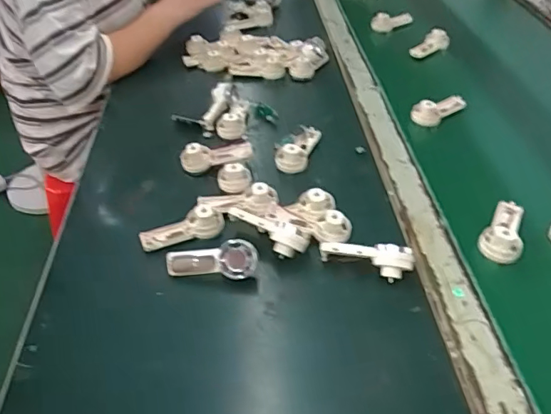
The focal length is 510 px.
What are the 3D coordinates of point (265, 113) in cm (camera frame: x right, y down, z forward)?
(-1.5, -13.8, 75.1)

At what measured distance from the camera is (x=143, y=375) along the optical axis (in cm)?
45.6

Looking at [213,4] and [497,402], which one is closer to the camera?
[497,402]

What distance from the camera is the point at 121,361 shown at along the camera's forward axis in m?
0.465

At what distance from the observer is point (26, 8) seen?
29.46 inches

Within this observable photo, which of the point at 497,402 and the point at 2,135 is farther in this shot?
the point at 2,135

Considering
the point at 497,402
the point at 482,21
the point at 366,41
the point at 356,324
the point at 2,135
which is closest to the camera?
the point at 497,402

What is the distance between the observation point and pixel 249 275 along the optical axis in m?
0.520

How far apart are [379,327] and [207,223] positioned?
217 mm

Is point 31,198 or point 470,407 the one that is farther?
point 31,198

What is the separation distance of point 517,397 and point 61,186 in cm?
91.8

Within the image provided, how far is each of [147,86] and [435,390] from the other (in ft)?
2.237

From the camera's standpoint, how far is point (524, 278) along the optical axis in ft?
1.782

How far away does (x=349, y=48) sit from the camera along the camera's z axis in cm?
94.1

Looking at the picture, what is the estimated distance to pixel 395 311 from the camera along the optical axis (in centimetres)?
49.9

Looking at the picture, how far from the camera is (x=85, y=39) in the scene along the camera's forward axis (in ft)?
2.537

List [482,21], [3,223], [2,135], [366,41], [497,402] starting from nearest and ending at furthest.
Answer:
[497,402]
[366,41]
[482,21]
[3,223]
[2,135]

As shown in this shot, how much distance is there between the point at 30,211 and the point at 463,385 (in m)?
1.468

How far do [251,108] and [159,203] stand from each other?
0.232 meters

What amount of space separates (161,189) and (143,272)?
0.446ft

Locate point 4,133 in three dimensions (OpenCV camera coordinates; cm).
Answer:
(-102.7, -27.7, 187.6)

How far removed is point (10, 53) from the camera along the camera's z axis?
2.918ft

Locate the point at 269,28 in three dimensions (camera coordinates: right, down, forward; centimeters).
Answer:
(-1.1, -34.2, 96.9)
